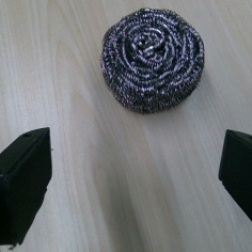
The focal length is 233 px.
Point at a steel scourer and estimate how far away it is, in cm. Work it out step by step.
Position in the image: (153, 59)
Opposite edges: (109, 86), (196, 32)
Size in pixels = √((196 - 109)² + (86 - 32)²) = 102 px
Physical size ≈ 5.6 cm
Distance from the camera = focal length × physical size / size in pixels = 233 × 5.6 / 102 = 12.8 cm
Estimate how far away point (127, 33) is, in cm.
12.7
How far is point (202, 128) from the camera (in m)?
0.151
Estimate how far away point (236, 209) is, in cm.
13.9
